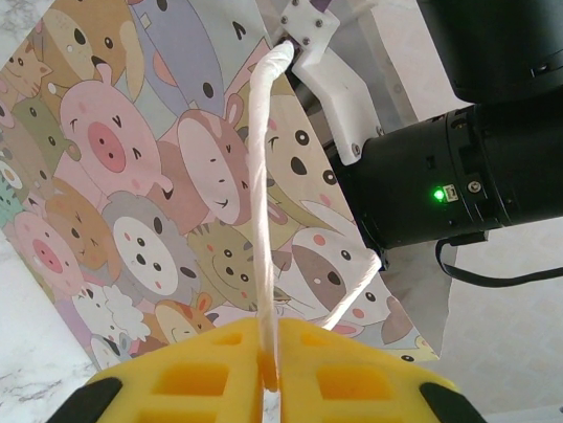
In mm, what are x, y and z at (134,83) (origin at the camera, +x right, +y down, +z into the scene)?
(-61, -53, 166)

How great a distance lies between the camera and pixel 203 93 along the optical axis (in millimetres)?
151

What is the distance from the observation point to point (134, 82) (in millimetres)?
166

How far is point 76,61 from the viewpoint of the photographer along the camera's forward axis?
0.577 ft

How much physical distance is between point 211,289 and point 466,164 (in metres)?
0.129

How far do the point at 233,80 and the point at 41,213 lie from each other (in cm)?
17.6

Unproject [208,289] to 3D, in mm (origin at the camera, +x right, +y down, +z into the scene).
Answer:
(-37, 39, 205)

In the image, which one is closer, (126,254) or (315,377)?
(315,377)

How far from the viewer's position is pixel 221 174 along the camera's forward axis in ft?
0.549

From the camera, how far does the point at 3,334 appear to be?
277 mm

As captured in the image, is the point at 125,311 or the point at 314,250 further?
the point at 125,311

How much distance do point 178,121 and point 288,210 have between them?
0.057 metres

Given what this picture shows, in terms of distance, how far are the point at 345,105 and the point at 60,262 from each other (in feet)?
0.695

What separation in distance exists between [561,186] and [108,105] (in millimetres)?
186

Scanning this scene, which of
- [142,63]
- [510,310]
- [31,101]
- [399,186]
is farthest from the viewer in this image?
[510,310]

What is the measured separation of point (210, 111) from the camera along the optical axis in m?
0.154

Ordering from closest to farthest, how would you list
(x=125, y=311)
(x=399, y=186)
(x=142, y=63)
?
(x=142, y=63), (x=399, y=186), (x=125, y=311)

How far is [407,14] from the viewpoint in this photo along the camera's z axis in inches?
22.81

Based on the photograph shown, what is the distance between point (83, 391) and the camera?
6.0cm

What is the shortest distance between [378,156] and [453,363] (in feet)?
2.152

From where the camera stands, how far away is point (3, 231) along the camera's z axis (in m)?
0.292

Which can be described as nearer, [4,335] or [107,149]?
[107,149]

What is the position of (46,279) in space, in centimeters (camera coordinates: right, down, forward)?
(-17.3, 5.0, 29.4)
